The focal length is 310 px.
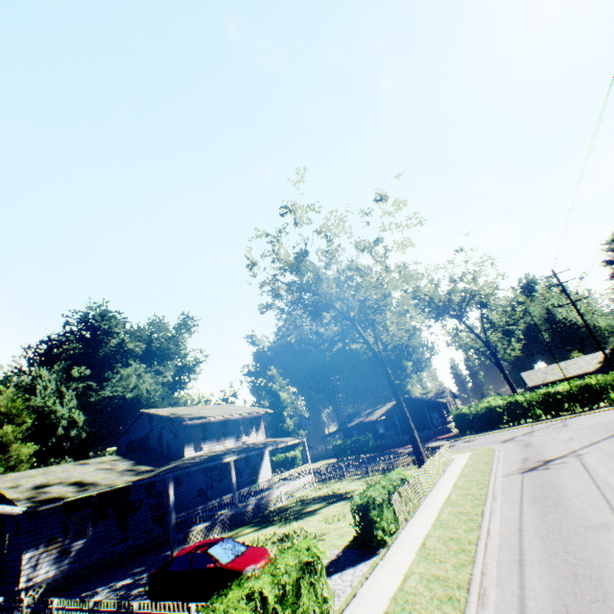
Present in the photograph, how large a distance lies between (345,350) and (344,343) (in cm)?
206

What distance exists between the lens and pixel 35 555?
16094 mm

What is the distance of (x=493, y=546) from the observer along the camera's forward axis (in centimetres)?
965

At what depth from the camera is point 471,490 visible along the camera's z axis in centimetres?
1537

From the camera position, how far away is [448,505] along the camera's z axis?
14133mm

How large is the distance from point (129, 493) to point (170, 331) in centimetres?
3239

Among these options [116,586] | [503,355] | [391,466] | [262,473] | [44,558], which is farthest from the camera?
[503,355]

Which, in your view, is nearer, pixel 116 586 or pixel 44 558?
pixel 116 586

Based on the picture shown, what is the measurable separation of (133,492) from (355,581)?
59.1 feet

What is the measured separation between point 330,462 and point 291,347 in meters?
35.9

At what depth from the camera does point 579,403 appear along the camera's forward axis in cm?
3167

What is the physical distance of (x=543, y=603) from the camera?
6660mm

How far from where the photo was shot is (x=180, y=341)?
47.1 meters

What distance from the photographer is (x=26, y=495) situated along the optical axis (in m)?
17.0

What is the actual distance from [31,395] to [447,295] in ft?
192

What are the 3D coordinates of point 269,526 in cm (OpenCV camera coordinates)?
(-235, 1362, 1908)

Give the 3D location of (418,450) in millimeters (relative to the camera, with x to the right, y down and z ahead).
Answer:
(8595, 11030, 23609)

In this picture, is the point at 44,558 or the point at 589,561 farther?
the point at 44,558

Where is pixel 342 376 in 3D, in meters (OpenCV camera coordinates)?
(9.11, 18.10, 79.88)

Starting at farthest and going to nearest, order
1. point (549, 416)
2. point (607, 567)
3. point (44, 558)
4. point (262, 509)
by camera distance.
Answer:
point (549, 416) → point (262, 509) → point (44, 558) → point (607, 567)

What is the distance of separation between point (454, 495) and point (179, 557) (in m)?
12.7

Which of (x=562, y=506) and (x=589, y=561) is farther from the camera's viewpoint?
(x=562, y=506)

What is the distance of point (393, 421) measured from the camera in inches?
2159
